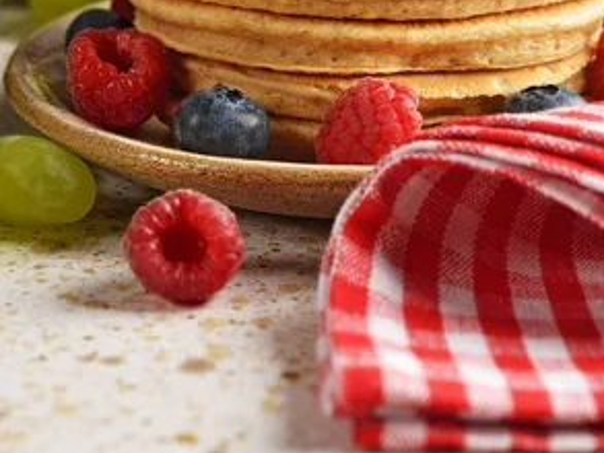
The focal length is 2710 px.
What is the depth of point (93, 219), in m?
0.55
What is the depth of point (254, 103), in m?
0.55
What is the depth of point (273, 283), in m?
0.52
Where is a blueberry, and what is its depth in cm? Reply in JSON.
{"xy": [221, 124], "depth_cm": 53.9}
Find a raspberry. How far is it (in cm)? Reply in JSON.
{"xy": [184, 246], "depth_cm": 51.3}
